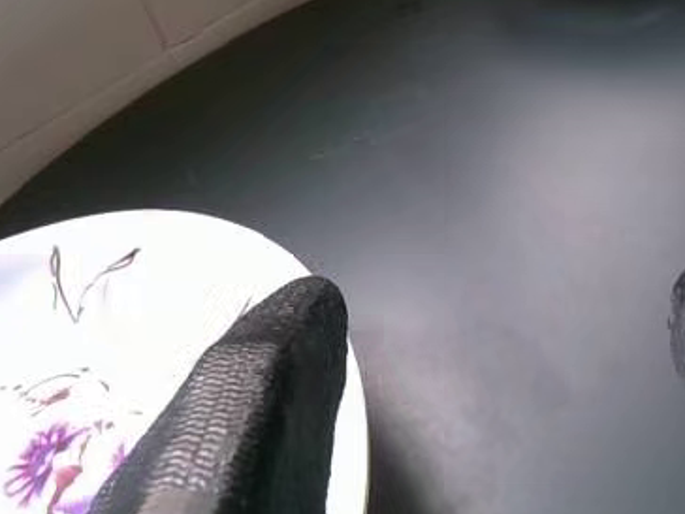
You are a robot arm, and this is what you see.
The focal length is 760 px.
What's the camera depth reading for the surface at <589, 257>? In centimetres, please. Roughly 20.7 cm.
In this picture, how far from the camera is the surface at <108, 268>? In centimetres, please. Roughly 22.8 cm.
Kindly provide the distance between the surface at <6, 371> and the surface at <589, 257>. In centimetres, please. Roughly 16.8 cm.
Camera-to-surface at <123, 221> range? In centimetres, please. Roughly 22.8 cm.
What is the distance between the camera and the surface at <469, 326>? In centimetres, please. Roughly 20.3 cm.
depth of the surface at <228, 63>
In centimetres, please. Roughly 38.9 cm.
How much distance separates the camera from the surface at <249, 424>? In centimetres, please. Roughly 6.7 cm.
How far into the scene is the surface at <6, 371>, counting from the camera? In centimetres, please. Roughly 23.1 cm.
